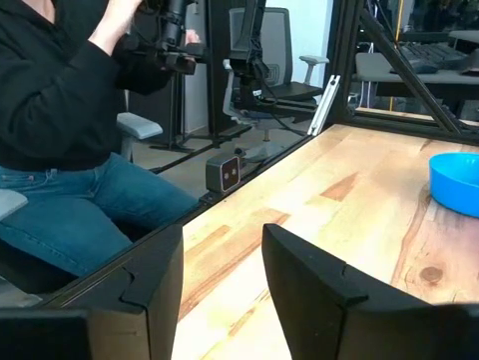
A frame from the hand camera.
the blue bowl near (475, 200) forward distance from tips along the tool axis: 25.7 centimetres
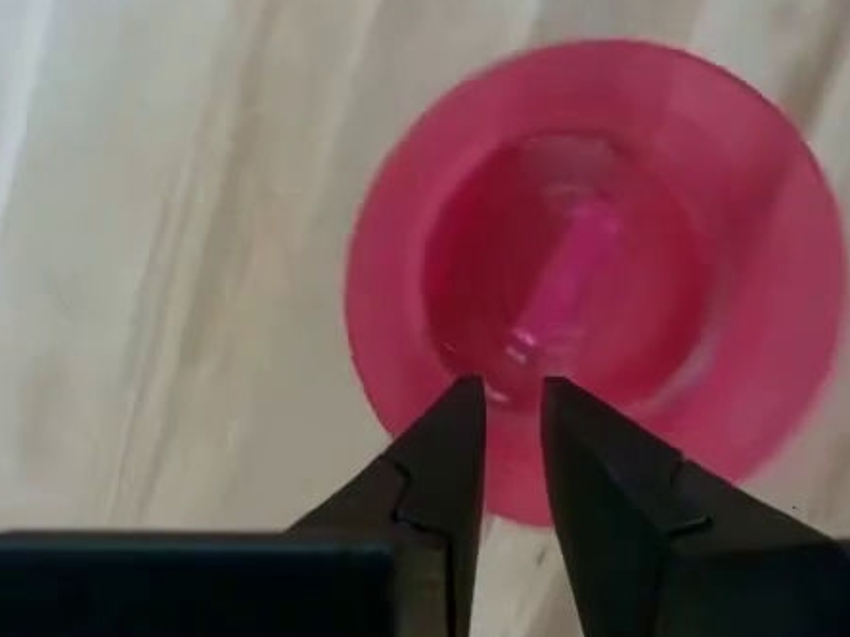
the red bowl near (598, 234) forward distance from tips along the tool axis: 8.6 centimetres
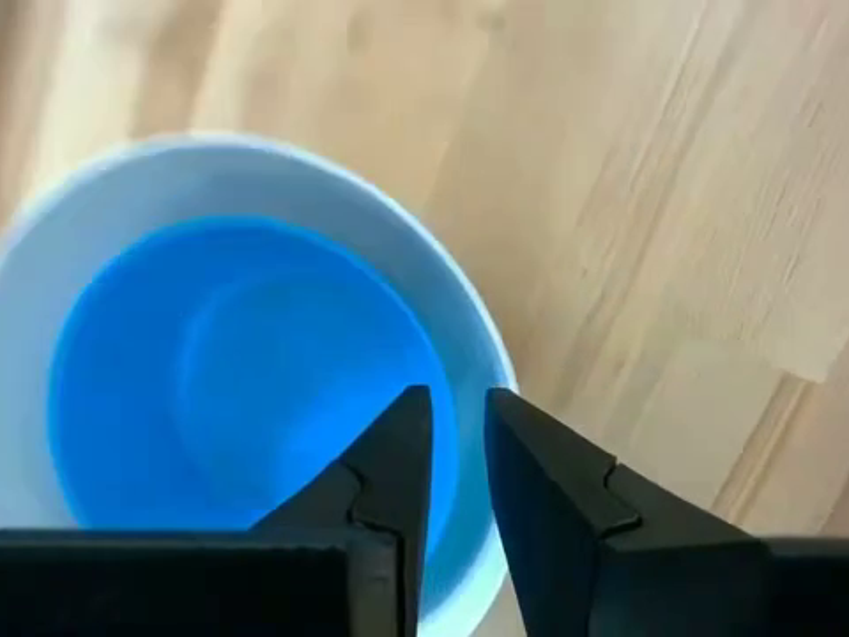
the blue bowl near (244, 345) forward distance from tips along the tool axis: 8.6 centimetres
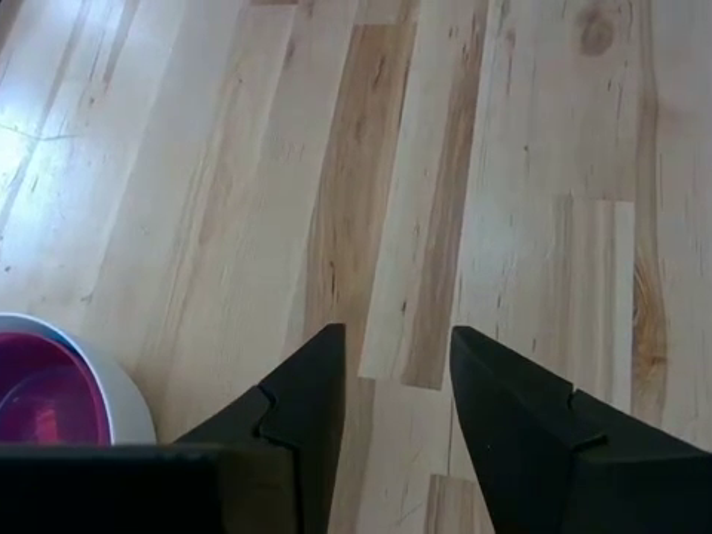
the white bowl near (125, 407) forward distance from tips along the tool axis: 9.7 centimetres
